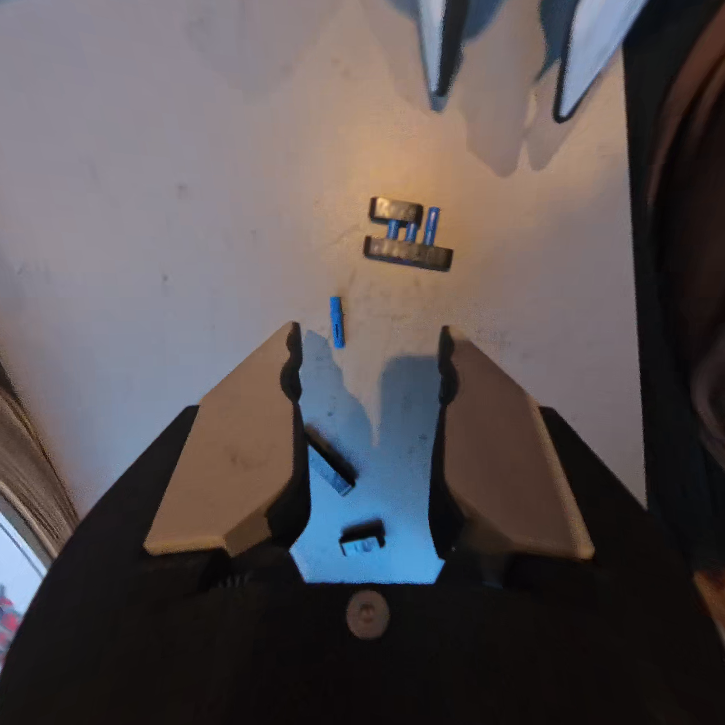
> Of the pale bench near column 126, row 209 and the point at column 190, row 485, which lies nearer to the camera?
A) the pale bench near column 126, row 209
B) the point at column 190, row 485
B
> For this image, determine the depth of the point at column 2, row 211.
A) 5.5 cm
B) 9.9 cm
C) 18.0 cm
C
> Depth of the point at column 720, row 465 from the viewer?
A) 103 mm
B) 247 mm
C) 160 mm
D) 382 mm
B
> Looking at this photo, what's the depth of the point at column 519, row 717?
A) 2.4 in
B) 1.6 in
B
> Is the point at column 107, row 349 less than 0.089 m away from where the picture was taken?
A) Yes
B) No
B
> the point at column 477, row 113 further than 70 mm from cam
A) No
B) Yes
B
